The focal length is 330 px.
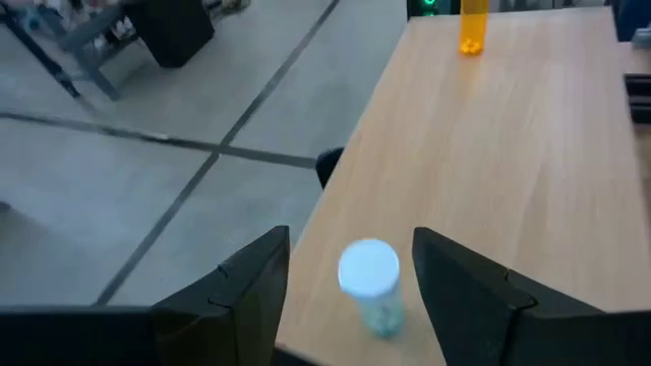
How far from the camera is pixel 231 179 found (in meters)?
1.742

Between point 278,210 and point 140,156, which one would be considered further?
point 140,156

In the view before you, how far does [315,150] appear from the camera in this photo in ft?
5.617

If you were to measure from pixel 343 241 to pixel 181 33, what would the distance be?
302.1 cm

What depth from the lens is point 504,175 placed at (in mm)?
217

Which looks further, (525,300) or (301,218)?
(301,218)

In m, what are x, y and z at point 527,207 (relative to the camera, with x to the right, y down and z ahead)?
(0.121, 0.013, 0.199)

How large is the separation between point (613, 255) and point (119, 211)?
208.9cm

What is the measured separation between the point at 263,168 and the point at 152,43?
5.908 feet

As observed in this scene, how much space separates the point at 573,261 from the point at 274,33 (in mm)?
2950

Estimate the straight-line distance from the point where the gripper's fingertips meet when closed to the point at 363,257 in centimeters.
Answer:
3.2

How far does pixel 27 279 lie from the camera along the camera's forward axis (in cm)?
165.1

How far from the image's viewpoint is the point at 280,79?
7.378ft

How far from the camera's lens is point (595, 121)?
8.92 inches

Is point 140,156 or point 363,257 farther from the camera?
point 140,156

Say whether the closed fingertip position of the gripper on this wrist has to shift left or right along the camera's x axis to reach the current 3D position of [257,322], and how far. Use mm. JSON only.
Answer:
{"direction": "left", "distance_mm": 25}

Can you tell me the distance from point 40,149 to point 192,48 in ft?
4.582

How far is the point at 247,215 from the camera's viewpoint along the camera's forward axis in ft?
5.111

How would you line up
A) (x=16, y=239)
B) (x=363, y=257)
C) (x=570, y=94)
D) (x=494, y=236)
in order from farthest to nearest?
(x=16, y=239)
(x=570, y=94)
(x=494, y=236)
(x=363, y=257)

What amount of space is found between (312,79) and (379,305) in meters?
2.143

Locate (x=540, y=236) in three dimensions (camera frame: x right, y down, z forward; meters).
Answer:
(0.121, 0.029, 0.186)

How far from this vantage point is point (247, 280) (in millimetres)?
68

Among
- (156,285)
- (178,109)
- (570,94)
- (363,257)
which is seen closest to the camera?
(363,257)

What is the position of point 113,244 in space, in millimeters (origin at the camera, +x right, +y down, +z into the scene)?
(-1087, 298, 1657)

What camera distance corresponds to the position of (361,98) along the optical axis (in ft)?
6.254

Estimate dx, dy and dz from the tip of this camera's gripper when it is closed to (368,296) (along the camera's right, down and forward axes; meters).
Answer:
(0.006, 0.025, 0.021)

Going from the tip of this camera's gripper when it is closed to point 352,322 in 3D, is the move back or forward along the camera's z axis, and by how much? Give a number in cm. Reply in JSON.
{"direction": "forward", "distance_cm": 7.1}
